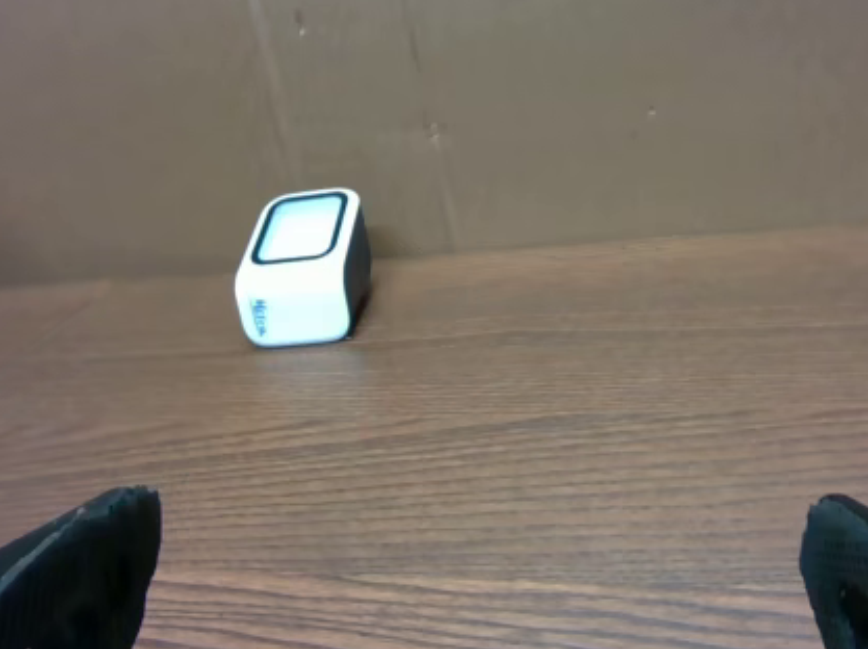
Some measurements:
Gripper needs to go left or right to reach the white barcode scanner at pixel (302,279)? left
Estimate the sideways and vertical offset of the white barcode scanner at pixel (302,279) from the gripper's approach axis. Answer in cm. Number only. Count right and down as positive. [-13.9, 14.1]
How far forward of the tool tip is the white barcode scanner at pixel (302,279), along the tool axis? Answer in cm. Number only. 38.9
